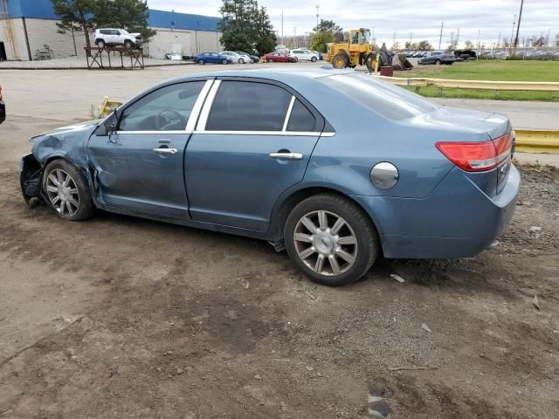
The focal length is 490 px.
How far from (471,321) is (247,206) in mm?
1888

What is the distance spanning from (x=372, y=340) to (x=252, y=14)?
73.2m

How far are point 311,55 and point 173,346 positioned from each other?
6493 centimetres

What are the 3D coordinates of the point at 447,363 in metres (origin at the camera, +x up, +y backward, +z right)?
(-0.91, -2.92, 0.99)

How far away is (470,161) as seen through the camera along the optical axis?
3.24 meters

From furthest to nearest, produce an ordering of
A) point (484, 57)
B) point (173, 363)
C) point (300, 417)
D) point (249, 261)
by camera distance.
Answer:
point (484, 57)
point (249, 261)
point (173, 363)
point (300, 417)

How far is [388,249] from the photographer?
3.58m

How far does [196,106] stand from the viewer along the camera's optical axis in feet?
14.1

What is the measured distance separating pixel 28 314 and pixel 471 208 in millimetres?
3161

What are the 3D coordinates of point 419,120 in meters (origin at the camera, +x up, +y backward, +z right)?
(0.66, -3.69, 1.05)

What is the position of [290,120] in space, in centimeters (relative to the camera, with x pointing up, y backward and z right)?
(69, -382, 8)

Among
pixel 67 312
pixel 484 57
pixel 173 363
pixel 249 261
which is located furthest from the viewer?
pixel 484 57

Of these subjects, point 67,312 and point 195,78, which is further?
point 195,78

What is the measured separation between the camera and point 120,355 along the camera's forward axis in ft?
9.93

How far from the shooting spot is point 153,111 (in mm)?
4621

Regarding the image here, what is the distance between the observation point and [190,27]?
73.8 meters

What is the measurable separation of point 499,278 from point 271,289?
6.02 ft

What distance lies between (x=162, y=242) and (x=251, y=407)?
253cm

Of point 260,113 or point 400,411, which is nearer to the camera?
point 400,411

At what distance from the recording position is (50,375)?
2.85 metres

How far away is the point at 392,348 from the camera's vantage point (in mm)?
3066

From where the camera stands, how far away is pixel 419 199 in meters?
3.35

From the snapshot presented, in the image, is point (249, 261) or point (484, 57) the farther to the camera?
point (484, 57)
